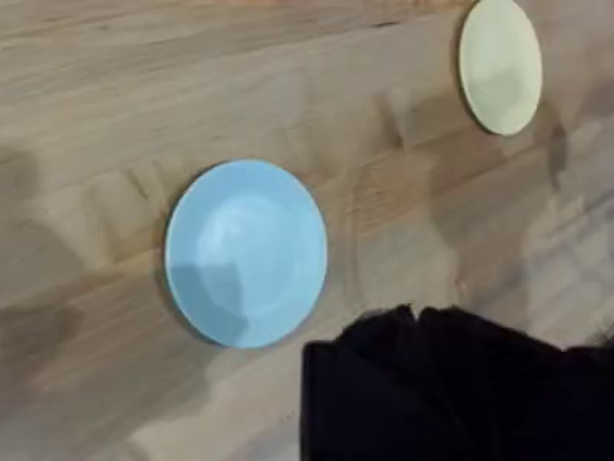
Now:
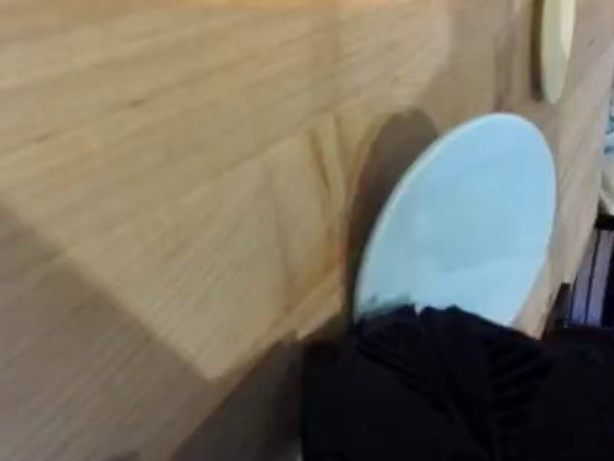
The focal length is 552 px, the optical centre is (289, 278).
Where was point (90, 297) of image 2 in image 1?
out of view
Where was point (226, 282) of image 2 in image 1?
[61, 240]
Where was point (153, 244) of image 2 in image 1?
[10, 218]
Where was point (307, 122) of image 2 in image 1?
[122, 165]
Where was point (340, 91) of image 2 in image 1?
[153, 148]
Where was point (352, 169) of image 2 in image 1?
[173, 188]
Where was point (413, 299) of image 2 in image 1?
[199, 259]
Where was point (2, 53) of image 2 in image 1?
out of view
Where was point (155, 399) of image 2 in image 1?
[15, 285]
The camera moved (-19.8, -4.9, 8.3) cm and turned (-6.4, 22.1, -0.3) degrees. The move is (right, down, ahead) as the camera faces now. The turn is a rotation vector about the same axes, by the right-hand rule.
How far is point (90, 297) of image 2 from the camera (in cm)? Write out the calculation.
Match in image 1: out of view, so can't triangulate
Estimated depth ~ 9.8 cm
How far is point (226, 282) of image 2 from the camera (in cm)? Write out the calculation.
Match in image 1: (61, 240)
Lens distortion: small
Corrected for the turn = (61, 240) rotated by (6.4, -22.1, 0.3) degrees = (-262, 153)
Shift in x = -262 - 226 = -488 px
Pixels from centre = -262 - 289 = -551 px
Depth = (focal length * move right - pixels from centre * move ahead) / shift = (552 * (-19.8) - (-551) * 8.3) / (-488) = (-10929.6 - (-4573.3)) / (-488) = -6356.3 / (-488) = 13.0 cm
